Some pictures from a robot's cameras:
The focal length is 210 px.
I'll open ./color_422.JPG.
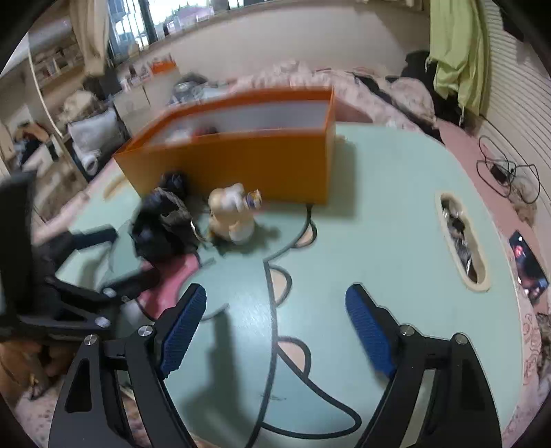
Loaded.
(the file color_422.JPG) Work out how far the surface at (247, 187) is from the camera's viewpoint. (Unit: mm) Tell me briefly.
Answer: About 172 mm from the camera.
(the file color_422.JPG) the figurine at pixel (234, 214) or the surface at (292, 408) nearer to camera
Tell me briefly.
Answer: That would be the surface at (292, 408).
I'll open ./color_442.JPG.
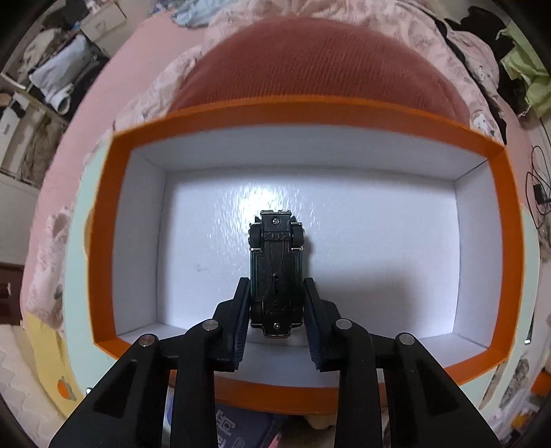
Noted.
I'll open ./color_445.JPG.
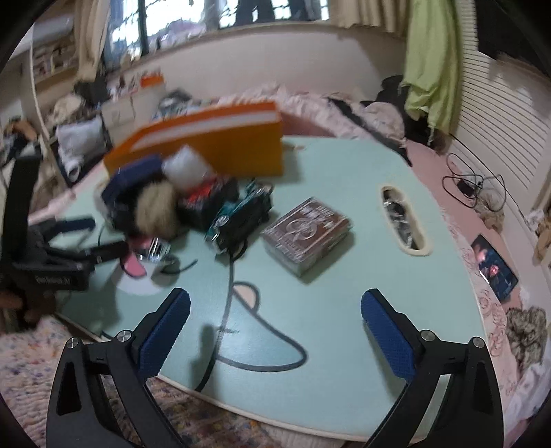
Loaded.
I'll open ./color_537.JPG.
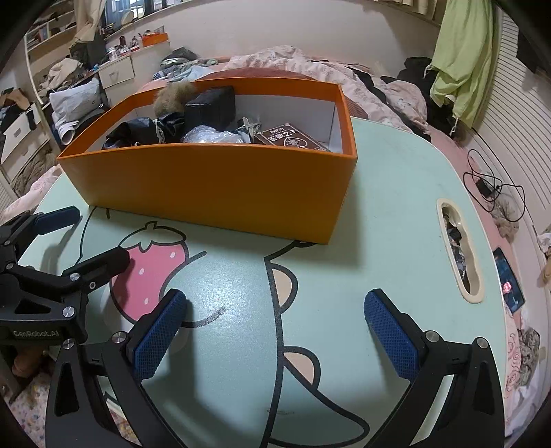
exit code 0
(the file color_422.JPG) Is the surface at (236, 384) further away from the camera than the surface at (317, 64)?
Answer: no
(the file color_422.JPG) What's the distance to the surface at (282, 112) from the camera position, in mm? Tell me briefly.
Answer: 224 mm from the camera.
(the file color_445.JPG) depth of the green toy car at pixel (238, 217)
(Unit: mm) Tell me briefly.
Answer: Estimated at 155 mm.
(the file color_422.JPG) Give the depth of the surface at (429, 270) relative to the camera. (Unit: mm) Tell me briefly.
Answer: Its depth is about 114 mm.
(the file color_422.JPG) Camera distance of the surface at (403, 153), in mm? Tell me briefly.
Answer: It's 199 mm away.
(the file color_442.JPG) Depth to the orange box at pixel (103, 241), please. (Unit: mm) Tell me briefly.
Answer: It's about 94 mm away.
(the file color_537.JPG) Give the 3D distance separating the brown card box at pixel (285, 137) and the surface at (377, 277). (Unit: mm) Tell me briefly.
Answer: Just about 129 mm.
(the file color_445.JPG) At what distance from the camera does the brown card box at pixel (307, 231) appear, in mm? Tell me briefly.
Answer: About 144 mm.
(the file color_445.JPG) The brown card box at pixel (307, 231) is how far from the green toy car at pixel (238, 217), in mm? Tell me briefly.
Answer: Just about 51 mm.
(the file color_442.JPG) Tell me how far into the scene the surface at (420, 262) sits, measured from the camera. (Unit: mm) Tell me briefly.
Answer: That's 122 mm.
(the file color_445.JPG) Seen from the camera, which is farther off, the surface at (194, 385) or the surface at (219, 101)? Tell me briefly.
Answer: The surface at (219, 101) is further.
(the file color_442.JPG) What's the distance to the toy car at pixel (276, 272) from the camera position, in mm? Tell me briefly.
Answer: About 117 mm from the camera.
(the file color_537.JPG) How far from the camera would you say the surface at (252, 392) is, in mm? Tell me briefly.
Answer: 83 mm from the camera.
